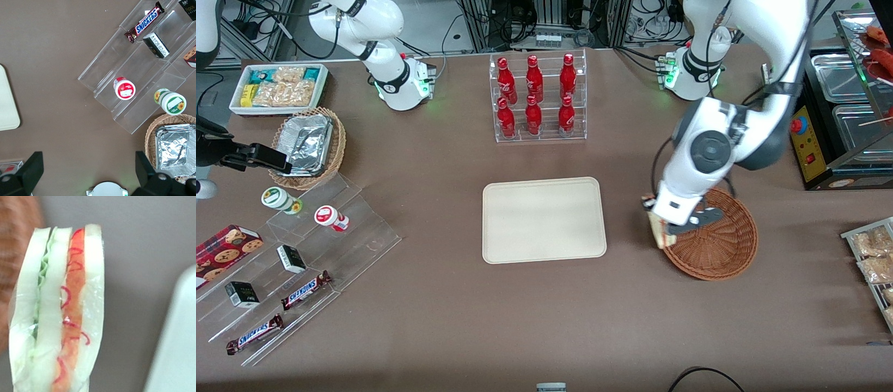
Is the sandwich @ <59, 330> nearer the camera than the surface at <115, 338> is? True or false?
Answer: true
Which is closest to the camera between the surface at <48, 251> and the surface at <61, 307>? Answer in a sentence.
Answer: Of the surface at <48, 251> and the surface at <61, 307>, the camera is closer to the surface at <61, 307>.
I'd like to know which is nearer the camera: the surface at <125, 355> or the surface at <46, 291>. Answer in a sentence.
Answer: Comparing the surface at <125, 355> with the surface at <46, 291>, the nearer to the camera is the surface at <46, 291>.
What's the depth to the surface at <179, 279>? Answer in a sentence.
Answer: From the lens, the surface at <179, 279> is about 13.4 in away.
The surface at <176, 368> is how far from the surface at <46, 291>? Answer in a sentence.
Answer: Measured point to point, the surface at <46, 291> and the surface at <176, 368> are 10.0 in apart.
